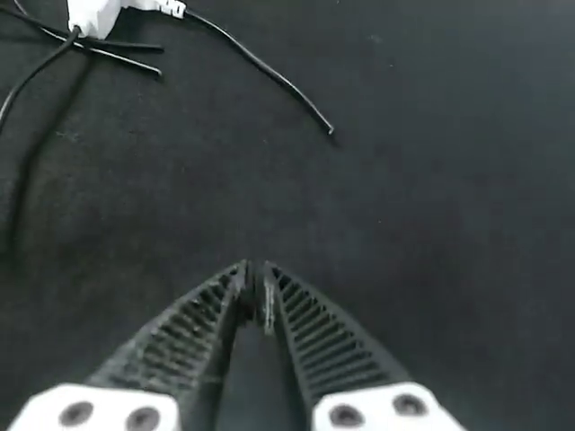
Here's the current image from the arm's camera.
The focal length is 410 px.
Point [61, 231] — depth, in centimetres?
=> Roughly 18.3 cm from the viewpoint.
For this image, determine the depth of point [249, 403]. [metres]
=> I'd say 0.171 m.
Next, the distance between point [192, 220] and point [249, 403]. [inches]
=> I'd say 3.4 in.
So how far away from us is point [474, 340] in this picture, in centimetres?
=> Point [474, 340] sits about 19.6 cm away.
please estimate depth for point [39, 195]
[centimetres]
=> Around 18.8 cm.
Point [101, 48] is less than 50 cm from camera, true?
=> yes
